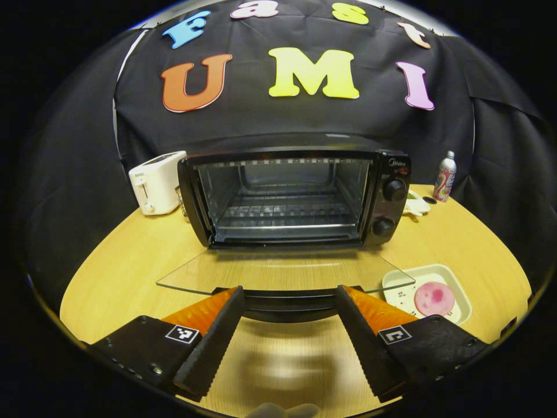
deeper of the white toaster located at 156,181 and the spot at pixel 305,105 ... The spot at pixel 305,105.
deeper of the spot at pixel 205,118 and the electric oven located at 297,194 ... The spot at pixel 205,118.
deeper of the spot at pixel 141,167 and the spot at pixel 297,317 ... The spot at pixel 141,167.
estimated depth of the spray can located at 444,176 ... 15.2 inches.
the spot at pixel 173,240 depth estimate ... 13.9 inches.
